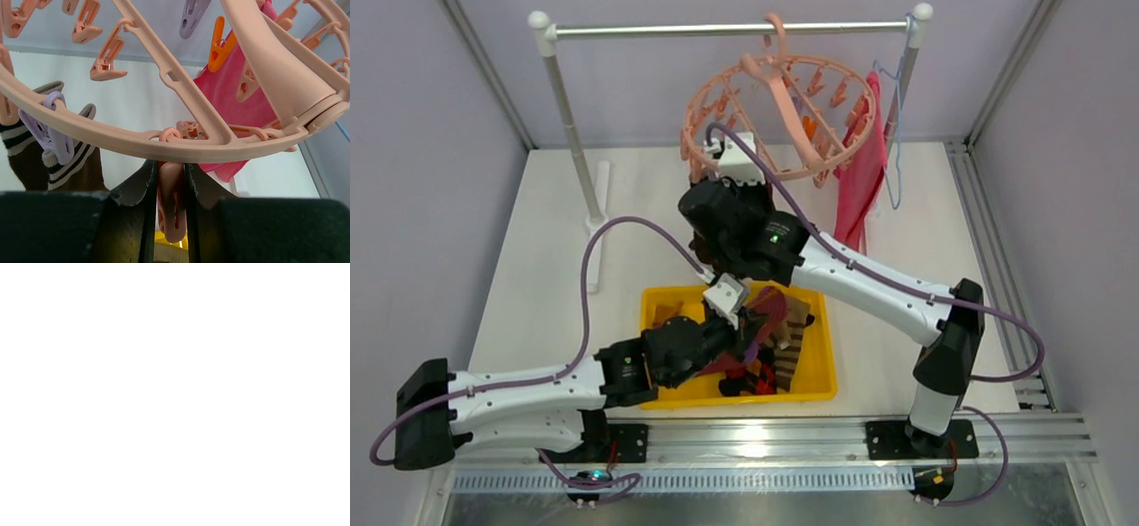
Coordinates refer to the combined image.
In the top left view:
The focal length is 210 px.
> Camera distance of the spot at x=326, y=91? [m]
0.116 meters
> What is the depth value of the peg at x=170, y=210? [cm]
11.4 centimeters
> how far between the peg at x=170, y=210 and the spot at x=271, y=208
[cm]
8.9 centimeters
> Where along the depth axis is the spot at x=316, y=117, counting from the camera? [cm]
11.7 centimeters
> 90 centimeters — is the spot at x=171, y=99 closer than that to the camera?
yes
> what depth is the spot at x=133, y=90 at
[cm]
54.3 centimeters
